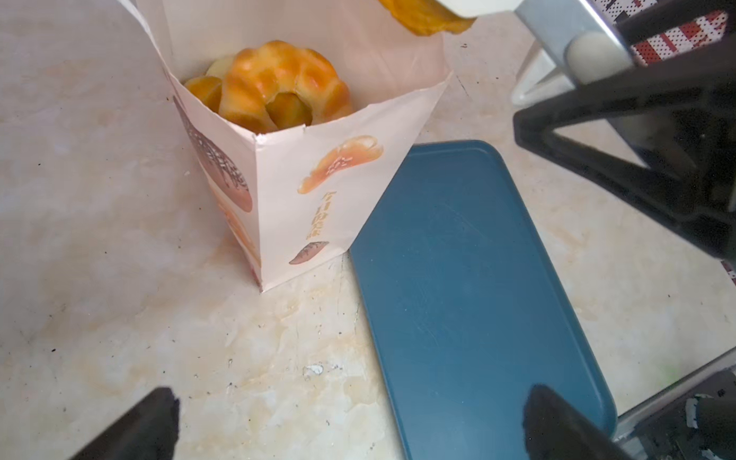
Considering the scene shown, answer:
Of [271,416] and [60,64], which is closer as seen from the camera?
[271,416]

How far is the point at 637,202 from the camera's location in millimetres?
137

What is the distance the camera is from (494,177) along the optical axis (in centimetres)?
52.5

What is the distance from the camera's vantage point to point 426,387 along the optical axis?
394 mm

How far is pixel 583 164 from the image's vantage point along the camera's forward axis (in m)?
0.145

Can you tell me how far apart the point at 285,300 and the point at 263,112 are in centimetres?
19.9

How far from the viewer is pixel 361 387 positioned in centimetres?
37.8

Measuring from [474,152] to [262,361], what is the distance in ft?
1.275

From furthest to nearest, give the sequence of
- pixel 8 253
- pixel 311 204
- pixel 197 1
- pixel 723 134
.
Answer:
pixel 8 253 > pixel 197 1 > pixel 311 204 > pixel 723 134

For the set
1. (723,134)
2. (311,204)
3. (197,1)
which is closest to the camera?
(723,134)

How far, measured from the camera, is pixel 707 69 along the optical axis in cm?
9.7

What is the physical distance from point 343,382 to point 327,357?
0.091 feet

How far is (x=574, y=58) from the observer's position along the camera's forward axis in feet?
0.407

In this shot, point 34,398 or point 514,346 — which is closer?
point 34,398

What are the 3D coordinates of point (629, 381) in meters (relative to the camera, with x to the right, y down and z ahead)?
(0.328, 0.176, 0.480)

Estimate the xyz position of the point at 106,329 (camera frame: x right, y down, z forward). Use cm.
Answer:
(-24.1, 8.5, 32.4)

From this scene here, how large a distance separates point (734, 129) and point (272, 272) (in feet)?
1.017

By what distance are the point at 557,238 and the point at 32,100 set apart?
0.679 m

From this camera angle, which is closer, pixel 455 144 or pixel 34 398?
pixel 34 398

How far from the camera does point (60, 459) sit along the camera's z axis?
287 millimetres

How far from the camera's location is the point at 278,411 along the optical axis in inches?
13.66

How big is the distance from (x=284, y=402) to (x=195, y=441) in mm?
80

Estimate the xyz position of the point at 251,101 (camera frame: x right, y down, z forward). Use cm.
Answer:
(-8.4, -8.7, 24.8)
